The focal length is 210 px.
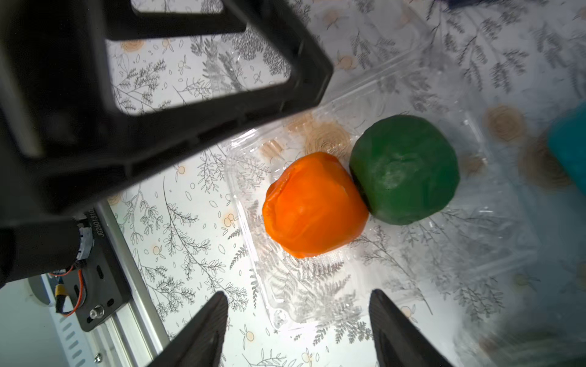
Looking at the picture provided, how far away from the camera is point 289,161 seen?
204mm

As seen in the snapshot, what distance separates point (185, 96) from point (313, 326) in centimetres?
26.3

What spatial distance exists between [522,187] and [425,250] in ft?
0.284

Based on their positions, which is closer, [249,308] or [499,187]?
[499,187]

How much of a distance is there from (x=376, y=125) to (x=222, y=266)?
7.42 inches

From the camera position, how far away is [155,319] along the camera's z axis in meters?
0.225

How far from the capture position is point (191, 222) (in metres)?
0.223

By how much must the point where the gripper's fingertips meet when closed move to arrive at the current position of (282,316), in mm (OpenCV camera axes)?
(-13, 66, 100)

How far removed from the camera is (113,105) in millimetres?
37

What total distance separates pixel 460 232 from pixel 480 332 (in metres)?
0.073

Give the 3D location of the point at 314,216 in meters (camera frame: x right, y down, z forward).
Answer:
(0.012, 0.018, 0.125)

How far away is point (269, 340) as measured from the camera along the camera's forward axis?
0.196m

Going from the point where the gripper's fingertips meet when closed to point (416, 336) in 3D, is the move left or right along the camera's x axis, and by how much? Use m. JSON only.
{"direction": "right", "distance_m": 0.039}

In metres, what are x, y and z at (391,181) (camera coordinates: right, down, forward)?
(0.057, -0.002, 0.122)

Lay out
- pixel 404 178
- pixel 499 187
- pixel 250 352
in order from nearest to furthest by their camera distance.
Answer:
pixel 404 178 → pixel 499 187 → pixel 250 352

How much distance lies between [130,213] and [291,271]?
0.201 m

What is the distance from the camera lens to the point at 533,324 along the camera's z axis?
155 mm

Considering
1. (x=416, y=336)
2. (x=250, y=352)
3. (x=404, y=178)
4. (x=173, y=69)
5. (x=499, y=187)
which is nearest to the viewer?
(x=416, y=336)

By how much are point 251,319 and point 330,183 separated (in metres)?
0.158

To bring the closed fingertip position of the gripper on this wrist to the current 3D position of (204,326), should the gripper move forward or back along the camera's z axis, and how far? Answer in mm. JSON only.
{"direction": "back", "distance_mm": 22}

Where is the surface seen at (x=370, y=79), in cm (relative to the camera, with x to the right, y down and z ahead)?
(7.0, -9.1, 19.2)

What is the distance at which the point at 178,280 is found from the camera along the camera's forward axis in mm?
221

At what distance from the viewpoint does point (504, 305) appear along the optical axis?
0.159 metres

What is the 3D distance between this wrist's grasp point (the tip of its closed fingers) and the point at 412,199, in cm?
8.5

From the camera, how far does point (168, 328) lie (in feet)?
0.723

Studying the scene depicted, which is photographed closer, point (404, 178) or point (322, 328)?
point (404, 178)
